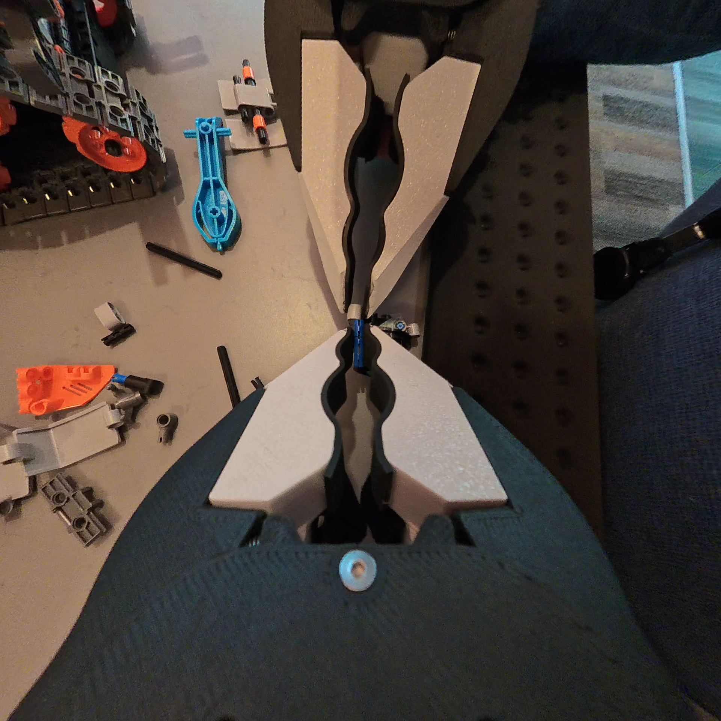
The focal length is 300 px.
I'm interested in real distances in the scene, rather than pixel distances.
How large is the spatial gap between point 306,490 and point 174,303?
0.533ft

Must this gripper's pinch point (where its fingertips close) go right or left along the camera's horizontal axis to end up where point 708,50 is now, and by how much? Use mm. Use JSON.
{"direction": "right", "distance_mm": 224}

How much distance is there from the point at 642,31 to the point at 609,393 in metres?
0.221

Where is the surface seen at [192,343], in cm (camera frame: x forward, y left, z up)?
(17.6, 9.8, 1.0)

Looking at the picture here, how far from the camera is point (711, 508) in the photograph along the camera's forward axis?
11.0 centimetres

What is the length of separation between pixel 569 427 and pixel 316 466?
15.0cm

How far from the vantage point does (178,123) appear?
203 mm

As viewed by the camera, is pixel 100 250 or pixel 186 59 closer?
pixel 100 250

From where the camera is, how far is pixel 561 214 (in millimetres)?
186

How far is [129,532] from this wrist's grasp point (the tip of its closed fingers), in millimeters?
114

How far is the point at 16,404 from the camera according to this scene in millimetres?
162

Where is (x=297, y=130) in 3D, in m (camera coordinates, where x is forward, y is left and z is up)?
(0.119, 0.024, 0.090)

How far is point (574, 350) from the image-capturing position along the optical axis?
0.553ft

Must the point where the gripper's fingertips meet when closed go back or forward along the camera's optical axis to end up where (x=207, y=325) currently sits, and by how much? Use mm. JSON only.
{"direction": "forward", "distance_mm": 27}

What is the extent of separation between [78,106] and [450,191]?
17.8cm

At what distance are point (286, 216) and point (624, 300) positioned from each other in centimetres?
20.6

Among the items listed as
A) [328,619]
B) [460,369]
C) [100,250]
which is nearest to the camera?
[328,619]

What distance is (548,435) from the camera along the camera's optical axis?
158 mm

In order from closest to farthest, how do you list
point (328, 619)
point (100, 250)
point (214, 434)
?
point (328, 619), point (214, 434), point (100, 250)

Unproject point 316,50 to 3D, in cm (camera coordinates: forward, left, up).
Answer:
(10.8, 1.6, 11.1)

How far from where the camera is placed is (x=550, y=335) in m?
0.169

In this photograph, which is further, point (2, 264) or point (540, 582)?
point (2, 264)

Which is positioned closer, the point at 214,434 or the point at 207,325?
the point at 214,434

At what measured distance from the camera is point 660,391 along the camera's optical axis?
5.30 inches

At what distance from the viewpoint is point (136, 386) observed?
6.37 inches

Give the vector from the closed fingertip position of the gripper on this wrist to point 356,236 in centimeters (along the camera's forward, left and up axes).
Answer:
(4.5, 0.2, 6.5)

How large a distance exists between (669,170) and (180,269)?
2.408 m
